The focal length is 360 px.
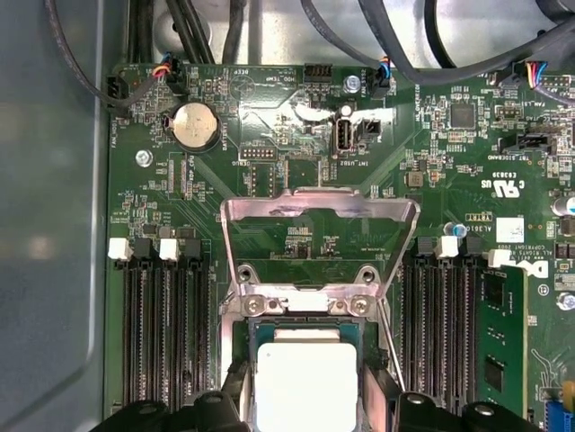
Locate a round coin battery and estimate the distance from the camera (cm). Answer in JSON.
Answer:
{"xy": [195, 126], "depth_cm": 15.7}

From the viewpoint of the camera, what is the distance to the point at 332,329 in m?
0.152

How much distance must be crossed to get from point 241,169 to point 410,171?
0.254ft

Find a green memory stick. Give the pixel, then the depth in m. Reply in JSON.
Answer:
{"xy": [503, 346], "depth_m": 0.141}

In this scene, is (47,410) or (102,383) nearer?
(47,410)

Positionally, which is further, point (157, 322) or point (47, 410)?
point (157, 322)

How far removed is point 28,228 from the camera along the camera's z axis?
11.3cm

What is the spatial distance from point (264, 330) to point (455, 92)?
14.0 centimetres

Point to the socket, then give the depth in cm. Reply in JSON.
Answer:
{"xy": [301, 305], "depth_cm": 15.4}

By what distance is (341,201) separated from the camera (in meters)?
0.163

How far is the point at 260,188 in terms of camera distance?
16.3 centimetres

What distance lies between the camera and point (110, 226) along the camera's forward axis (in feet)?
0.526

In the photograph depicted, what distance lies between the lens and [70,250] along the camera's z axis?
0.137 metres

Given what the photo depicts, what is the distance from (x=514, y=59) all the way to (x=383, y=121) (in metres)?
0.062

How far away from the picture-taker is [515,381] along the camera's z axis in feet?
0.438

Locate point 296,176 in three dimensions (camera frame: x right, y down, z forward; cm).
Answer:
(0.4, -2.0, 16.3)

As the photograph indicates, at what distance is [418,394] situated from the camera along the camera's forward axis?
0.109m

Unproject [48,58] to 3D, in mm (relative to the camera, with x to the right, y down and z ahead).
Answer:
(-82, -56, 121)

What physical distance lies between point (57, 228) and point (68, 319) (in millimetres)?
36
